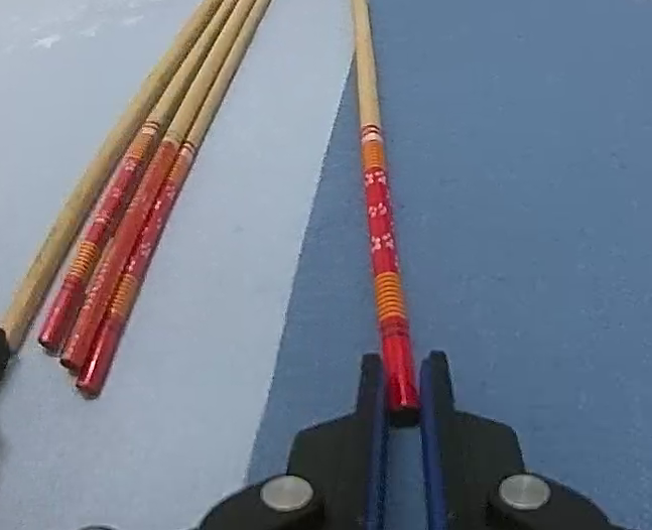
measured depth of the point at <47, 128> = 23.4 cm
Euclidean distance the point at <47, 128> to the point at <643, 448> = 23.8 cm
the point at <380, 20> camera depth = 22.4 cm
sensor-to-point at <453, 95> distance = 18.7 cm
